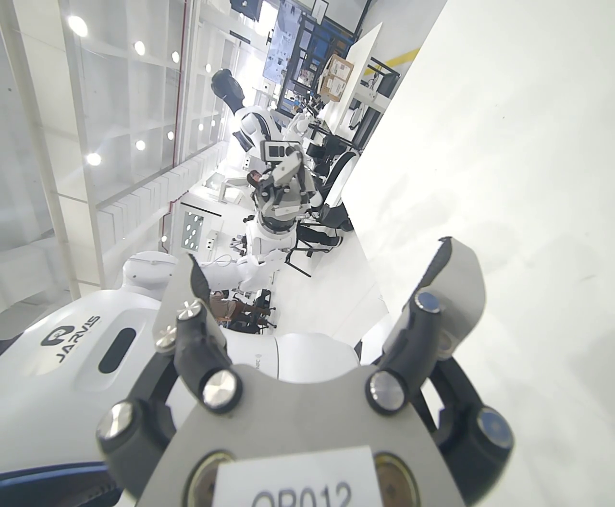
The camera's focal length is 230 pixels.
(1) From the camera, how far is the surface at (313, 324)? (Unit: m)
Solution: 2.359
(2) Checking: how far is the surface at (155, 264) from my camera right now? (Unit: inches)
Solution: 20.8
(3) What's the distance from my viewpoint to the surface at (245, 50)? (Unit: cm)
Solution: 469.7
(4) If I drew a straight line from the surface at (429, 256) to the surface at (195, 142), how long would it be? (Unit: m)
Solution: 6.640
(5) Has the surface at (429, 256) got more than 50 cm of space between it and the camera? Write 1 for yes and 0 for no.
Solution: 0
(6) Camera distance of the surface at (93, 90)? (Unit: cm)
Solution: 323.2
